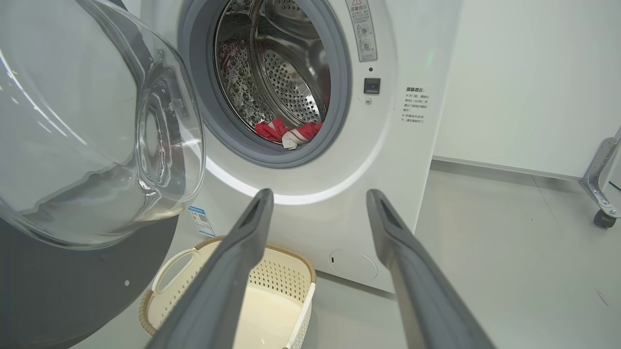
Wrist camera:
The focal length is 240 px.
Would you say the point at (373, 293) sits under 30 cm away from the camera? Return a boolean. false
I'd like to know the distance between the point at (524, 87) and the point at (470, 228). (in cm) 44
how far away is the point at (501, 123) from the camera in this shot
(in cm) 75
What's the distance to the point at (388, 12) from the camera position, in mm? 254
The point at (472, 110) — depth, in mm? 762
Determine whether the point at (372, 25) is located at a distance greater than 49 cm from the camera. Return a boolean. false
